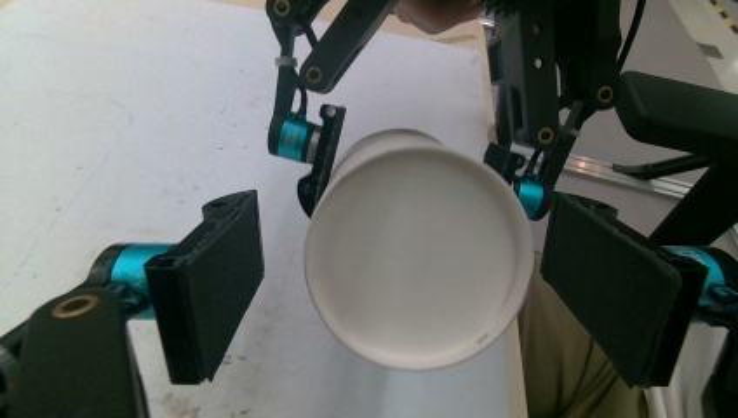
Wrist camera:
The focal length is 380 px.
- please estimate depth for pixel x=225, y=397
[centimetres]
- 19.8 cm, roughly.
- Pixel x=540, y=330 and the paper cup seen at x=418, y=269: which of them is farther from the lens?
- Pixel x=540, y=330 is more distant.
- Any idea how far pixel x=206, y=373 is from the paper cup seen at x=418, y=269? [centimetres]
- Around 5.1 cm, point to point.
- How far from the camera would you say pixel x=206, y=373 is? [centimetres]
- Somewhere near 7.3 cm.
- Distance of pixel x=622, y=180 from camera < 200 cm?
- Yes.
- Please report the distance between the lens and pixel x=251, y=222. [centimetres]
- That's 9.7 cm.
